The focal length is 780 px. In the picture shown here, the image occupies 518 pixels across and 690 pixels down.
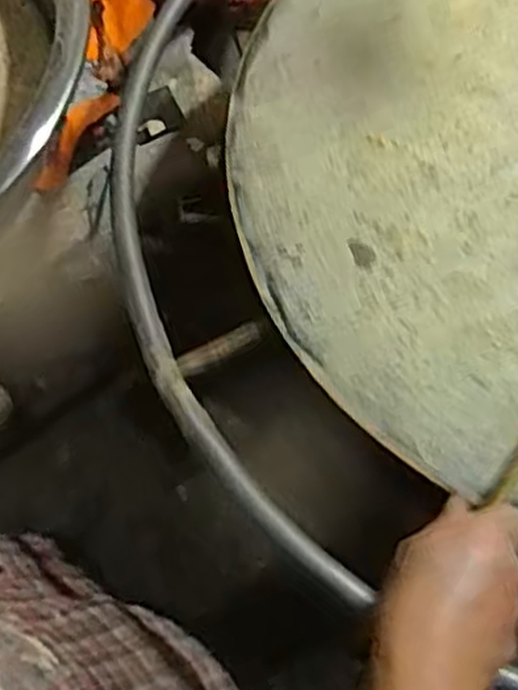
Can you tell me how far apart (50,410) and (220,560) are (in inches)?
15.33

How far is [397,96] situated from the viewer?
615 mm

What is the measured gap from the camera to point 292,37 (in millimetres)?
647

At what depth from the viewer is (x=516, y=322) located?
539 mm

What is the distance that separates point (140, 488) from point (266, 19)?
919mm

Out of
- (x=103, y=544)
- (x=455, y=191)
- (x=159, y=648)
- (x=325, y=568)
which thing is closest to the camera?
(x=325, y=568)

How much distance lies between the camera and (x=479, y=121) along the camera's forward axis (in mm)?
599

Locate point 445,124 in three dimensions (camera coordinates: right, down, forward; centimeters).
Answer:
(14.8, -17.6, 59.9)

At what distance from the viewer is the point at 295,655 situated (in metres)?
1.231

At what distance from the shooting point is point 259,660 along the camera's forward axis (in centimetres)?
124.0

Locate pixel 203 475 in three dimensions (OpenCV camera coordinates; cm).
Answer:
(-9.0, 21.4, 137.4)

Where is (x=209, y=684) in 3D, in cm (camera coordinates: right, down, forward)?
(-3.6, 26.5, 66.6)

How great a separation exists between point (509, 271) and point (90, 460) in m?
1.009

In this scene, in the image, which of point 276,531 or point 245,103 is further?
point 245,103

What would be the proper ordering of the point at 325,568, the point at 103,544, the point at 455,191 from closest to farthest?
the point at 325,568 → the point at 455,191 → the point at 103,544

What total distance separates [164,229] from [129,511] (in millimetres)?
505

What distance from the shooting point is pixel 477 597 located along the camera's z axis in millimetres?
412

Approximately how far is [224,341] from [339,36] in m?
0.283

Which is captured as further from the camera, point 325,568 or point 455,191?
point 455,191

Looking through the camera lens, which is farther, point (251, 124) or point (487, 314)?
point (251, 124)

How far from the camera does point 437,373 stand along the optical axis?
1.755ft

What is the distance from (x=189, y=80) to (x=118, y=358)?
1.997 feet

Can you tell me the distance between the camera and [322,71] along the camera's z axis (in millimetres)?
631
